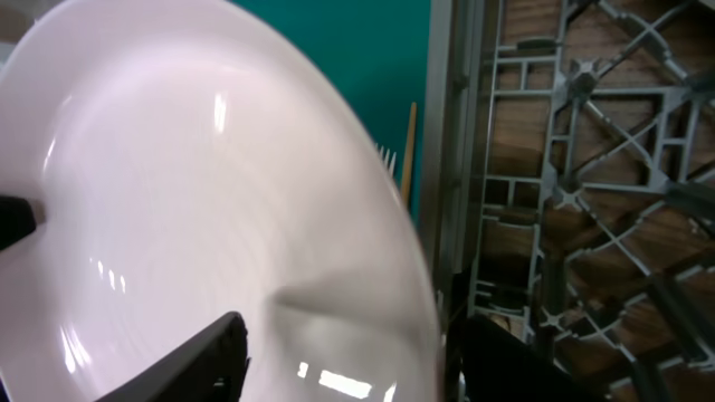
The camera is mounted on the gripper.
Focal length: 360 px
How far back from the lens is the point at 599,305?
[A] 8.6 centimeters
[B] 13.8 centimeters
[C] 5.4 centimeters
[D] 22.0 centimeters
D
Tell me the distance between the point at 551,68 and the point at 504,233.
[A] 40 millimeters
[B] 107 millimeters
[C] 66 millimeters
B
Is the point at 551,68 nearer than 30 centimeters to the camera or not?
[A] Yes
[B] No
A
